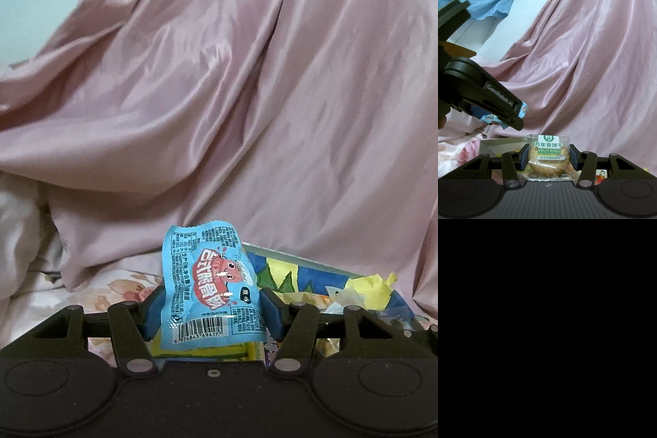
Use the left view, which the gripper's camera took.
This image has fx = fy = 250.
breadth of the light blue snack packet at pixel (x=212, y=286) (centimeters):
5
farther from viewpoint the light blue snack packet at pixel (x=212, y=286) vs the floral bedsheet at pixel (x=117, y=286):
floral bedsheet
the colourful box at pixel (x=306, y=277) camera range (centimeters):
38
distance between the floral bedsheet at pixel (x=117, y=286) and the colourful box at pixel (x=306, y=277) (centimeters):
28
